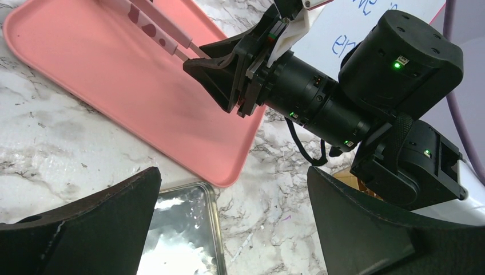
TCP lateral offset to the pink tray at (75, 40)	17.7 cm left
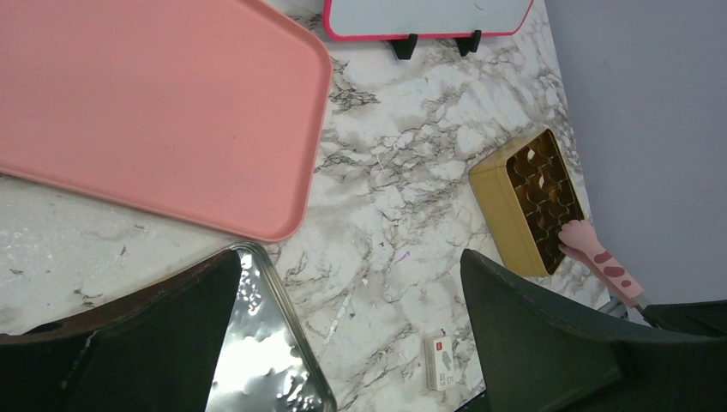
TCP lateral offset to the pink tray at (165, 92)	15.1 cm left
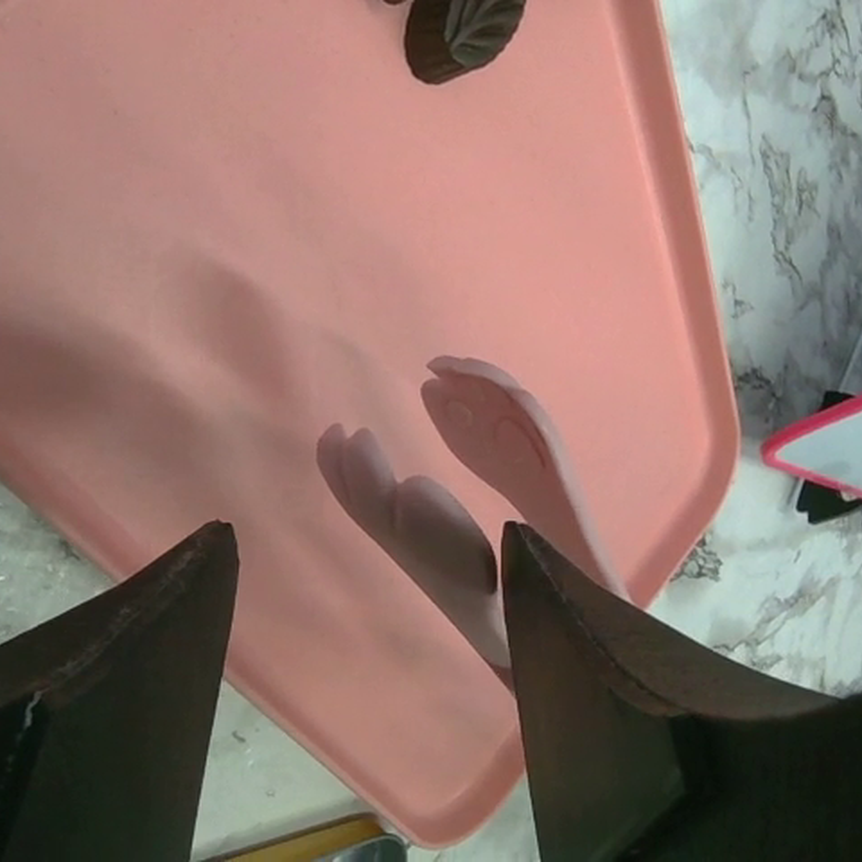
TCP lateral offset to the pink tray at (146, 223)	4.7 cm left
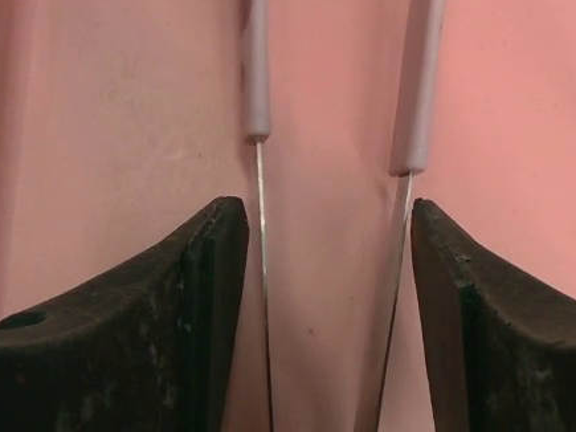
TCP lateral offset to the pink tray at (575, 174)	7.9 cm right
